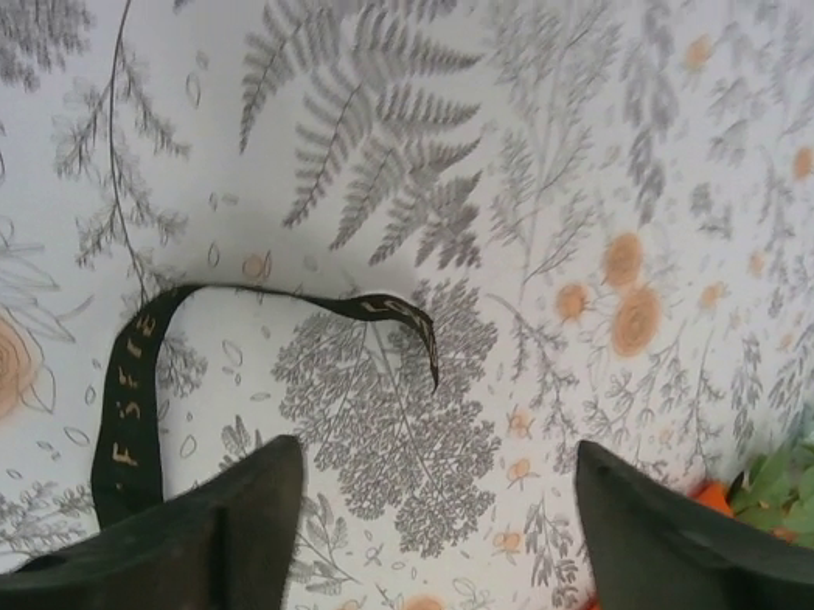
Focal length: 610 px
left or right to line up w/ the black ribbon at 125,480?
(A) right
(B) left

B

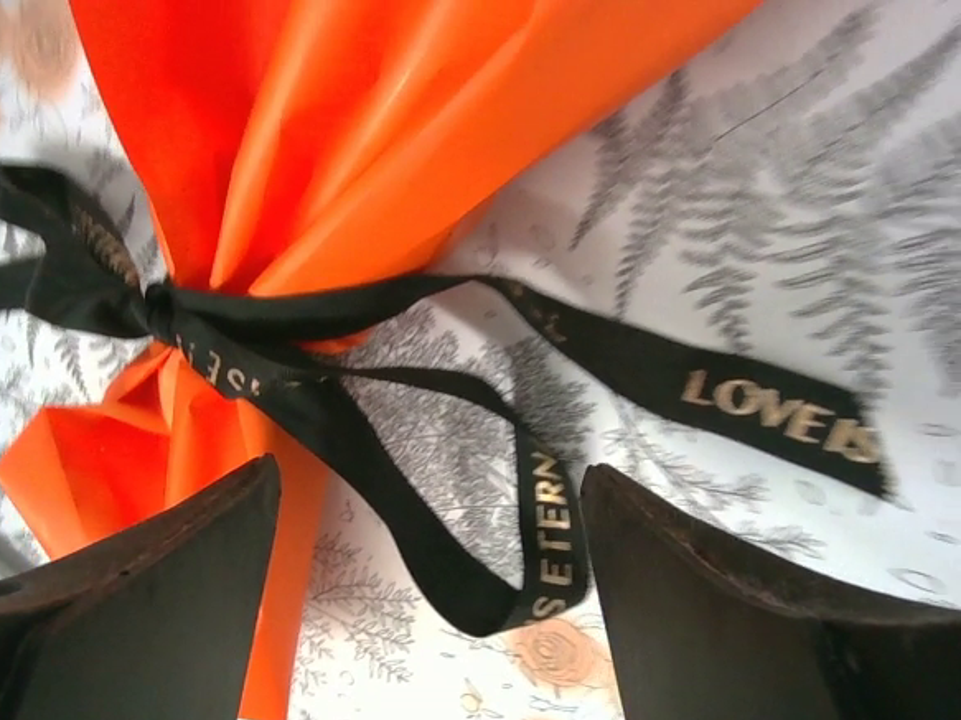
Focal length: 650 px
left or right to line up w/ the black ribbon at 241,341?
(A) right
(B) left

B

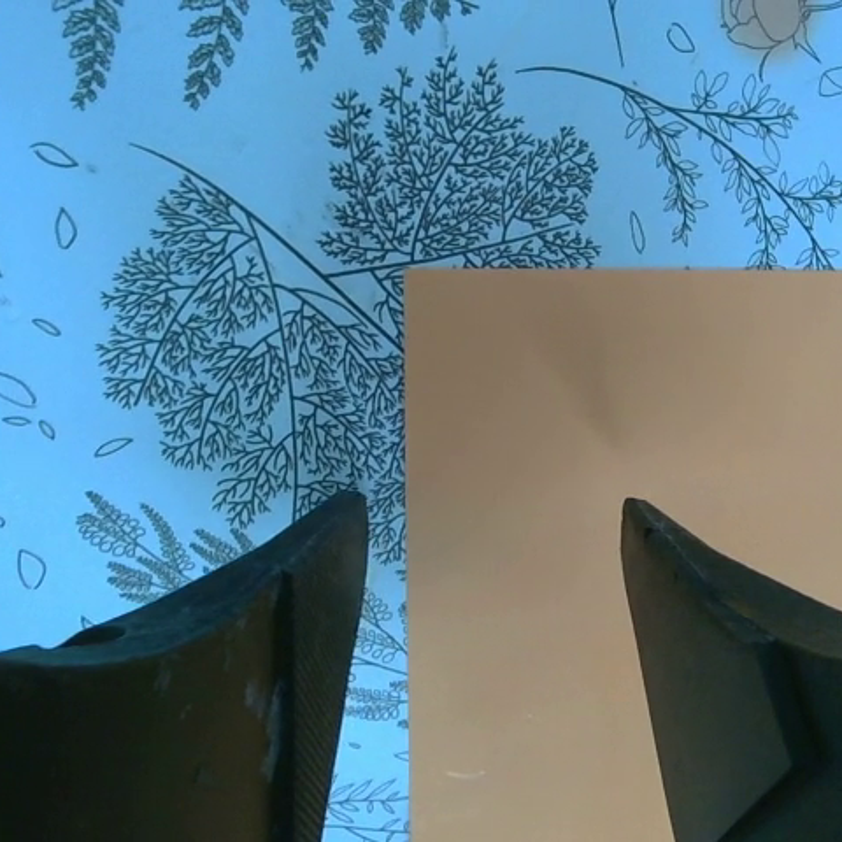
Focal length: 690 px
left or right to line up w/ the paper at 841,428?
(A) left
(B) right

B

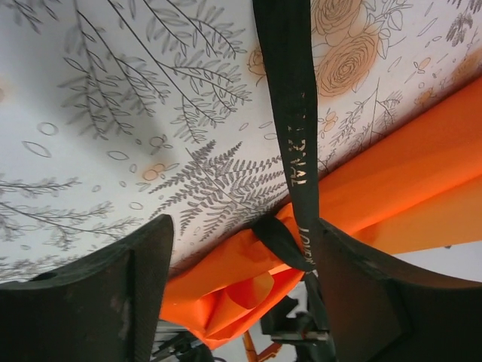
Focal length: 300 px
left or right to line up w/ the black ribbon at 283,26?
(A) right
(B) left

A

